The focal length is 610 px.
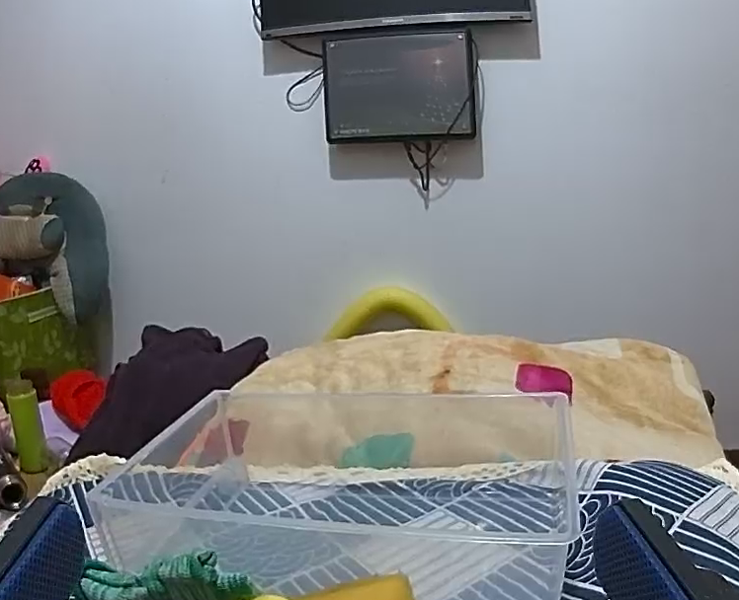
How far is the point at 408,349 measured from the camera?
93.3cm

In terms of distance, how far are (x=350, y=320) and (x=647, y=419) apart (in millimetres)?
1043

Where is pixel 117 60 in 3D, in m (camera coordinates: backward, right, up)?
(-1.704, -0.778, 0.765)

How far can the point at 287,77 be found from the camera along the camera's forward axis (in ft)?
5.36

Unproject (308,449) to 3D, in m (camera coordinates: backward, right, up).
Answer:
(-0.438, -0.044, -0.109)

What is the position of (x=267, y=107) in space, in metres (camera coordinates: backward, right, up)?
(-1.660, -0.283, 0.550)

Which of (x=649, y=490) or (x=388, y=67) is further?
(x=388, y=67)

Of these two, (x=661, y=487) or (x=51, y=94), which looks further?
(x=51, y=94)

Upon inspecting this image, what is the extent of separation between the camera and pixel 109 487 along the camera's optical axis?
1.020ft

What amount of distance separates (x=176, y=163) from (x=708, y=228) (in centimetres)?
154.3

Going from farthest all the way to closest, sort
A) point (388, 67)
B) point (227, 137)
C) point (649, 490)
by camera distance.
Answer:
point (227, 137)
point (388, 67)
point (649, 490)

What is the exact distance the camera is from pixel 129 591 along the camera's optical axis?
253mm

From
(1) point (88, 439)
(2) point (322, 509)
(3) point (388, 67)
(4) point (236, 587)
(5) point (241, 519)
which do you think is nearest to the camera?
(4) point (236, 587)

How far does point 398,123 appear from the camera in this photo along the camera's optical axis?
1.53m

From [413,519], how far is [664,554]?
0.31 meters

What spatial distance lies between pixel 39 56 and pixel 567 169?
1718 millimetres

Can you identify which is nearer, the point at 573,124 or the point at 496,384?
the point at 496,384

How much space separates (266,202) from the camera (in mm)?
1718

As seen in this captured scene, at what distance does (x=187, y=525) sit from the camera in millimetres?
283

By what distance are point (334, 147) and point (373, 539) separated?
1.49m

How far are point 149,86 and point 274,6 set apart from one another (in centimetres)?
46.7

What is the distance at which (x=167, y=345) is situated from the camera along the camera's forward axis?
998 millimetres

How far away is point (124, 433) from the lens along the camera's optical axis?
32.03 inches
